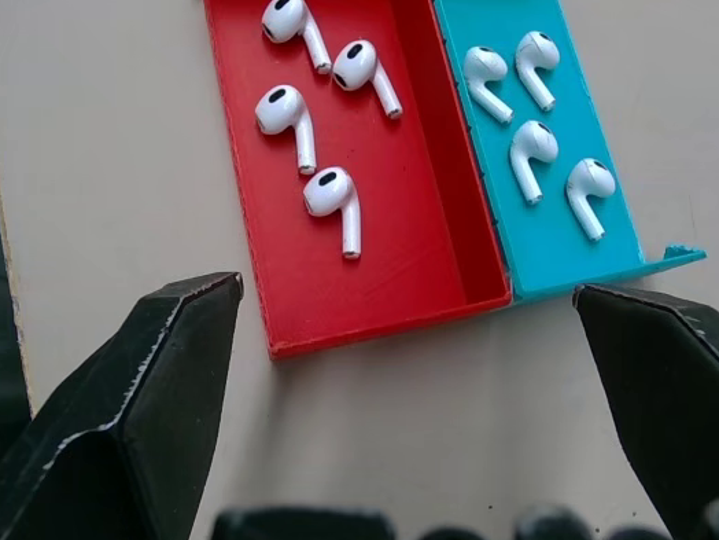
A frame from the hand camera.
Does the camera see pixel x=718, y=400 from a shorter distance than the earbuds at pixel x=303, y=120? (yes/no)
yes

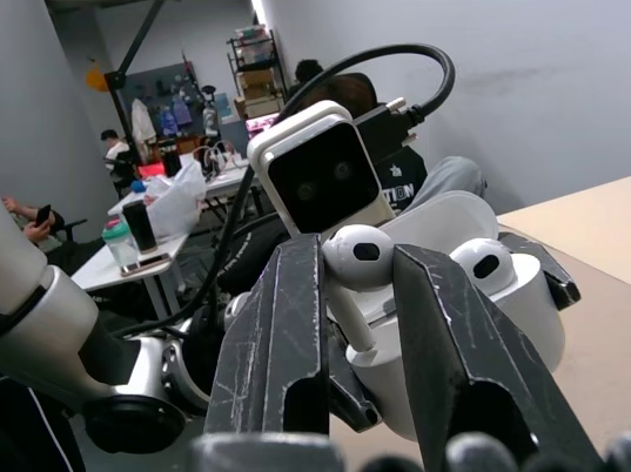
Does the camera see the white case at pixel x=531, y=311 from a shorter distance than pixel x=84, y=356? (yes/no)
yes

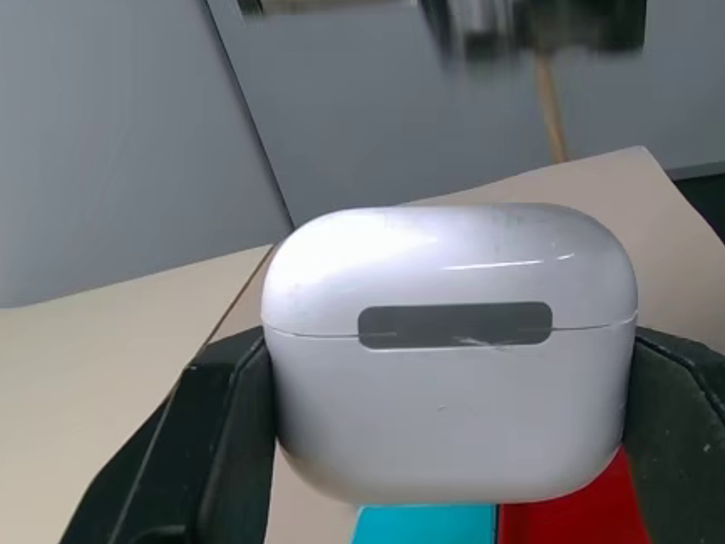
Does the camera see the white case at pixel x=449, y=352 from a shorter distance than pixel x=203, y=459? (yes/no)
no

